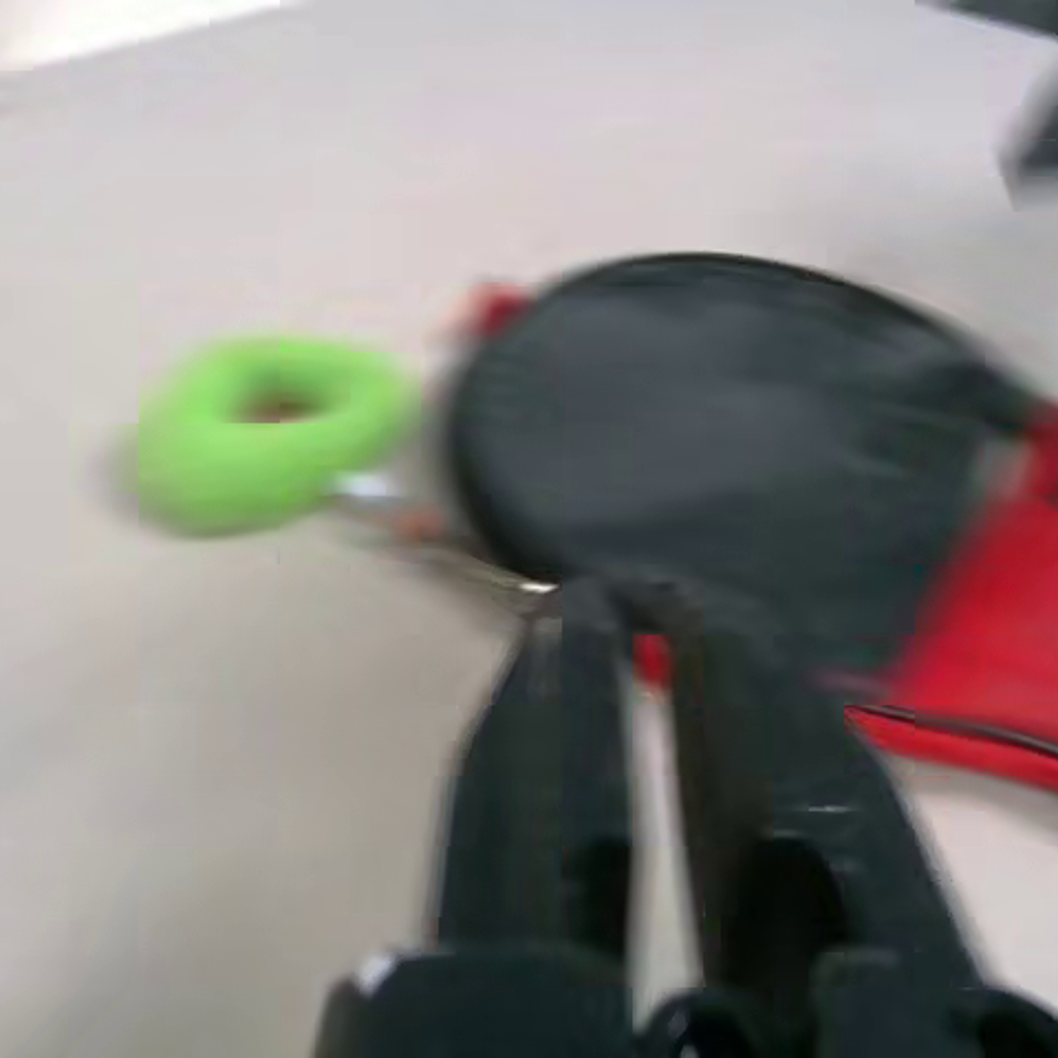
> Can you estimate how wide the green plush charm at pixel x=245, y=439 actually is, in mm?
About 72 mm.
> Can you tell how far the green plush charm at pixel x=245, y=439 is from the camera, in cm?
About 23.8 cm.
